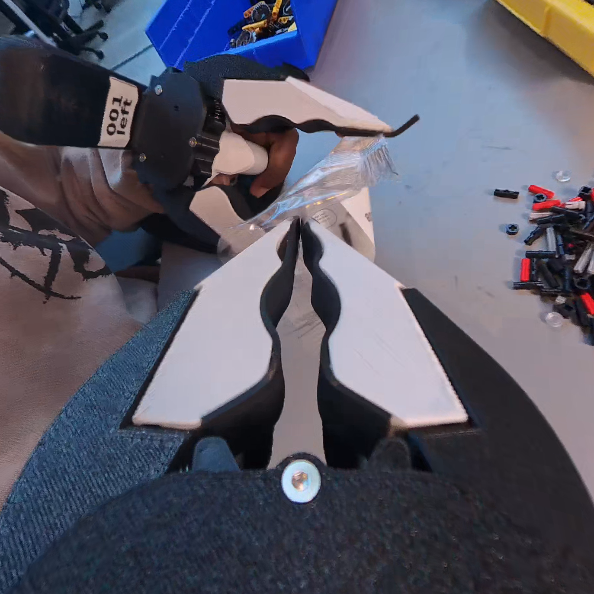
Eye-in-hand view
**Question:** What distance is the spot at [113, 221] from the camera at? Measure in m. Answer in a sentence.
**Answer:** The distance from the camera to the spot at [113, 221] is 0.376 m.

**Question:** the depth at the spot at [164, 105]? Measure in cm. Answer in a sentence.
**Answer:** The camera sees the spot at [164, 105] at a depth of 20.6 cm.

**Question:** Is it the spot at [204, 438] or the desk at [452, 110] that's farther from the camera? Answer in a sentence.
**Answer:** Checking the spot at [204, 438] against the desk at [452, 110], the farther from the camera turns out to be the desk at [452, 110].

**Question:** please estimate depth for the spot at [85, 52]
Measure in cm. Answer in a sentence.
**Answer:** The z-distance from the camera to the spot at [85, 52] is 304.3 cm.

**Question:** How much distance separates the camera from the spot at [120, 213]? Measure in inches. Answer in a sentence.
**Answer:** The depth of the spot at [120, 213] is 14.4 in.

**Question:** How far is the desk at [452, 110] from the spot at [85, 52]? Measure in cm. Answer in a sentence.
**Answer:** The vector from the desk at [452, 110] to the spot at [85, 52] has a length of 407.9 cm.

